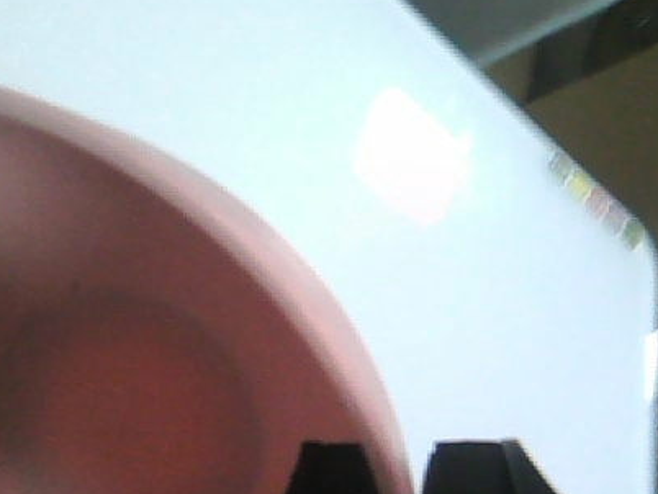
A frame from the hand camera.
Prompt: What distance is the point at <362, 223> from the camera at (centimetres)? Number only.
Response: 52.0

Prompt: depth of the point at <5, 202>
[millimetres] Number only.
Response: 145

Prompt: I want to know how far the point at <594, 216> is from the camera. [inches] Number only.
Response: 28.1

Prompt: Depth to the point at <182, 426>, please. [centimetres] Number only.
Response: 16.6

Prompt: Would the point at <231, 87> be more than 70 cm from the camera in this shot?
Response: No.

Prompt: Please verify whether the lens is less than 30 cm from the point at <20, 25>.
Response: No.

